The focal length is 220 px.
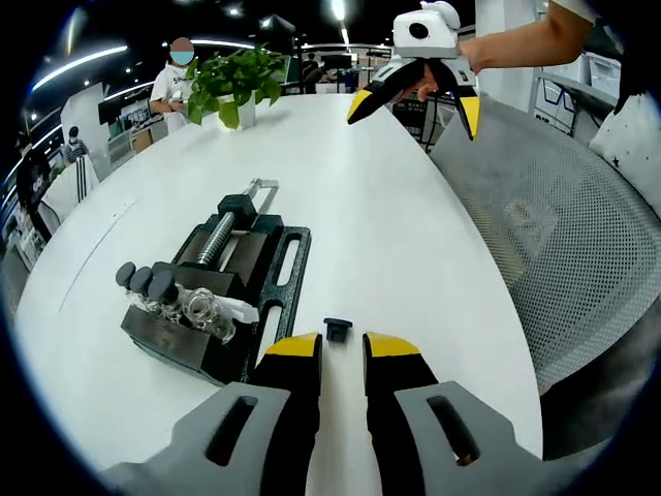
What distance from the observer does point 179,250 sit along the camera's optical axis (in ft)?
0.598

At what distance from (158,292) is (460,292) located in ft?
0.683

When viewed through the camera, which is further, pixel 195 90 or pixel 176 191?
pixel 195 90

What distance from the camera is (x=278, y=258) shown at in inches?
7.02

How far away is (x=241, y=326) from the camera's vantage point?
4.57 inches

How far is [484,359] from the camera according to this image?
113 mm

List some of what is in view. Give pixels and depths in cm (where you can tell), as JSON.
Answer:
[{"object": "vise", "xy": [221, 280], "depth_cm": 11.5}, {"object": "stopper", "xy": [339, 330], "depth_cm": 13.0}, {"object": "mesh chair", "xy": [546, 227]}]

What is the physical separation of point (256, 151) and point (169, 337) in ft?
1.364

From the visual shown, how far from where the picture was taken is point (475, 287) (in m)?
0.160

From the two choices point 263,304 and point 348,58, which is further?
point 348,58

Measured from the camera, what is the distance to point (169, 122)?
101.4 cm

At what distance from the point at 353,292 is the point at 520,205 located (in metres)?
0.226

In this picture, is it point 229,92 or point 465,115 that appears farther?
point 229,92

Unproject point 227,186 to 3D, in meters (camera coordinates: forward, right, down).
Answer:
(0.297, -0.168, -0.083)

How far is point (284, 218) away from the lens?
0.232 meters

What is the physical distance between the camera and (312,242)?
0.204 metres

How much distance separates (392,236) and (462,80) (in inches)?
7.64

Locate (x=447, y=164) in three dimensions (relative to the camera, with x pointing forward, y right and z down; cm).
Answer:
(33.8, 19.5, -13.5)
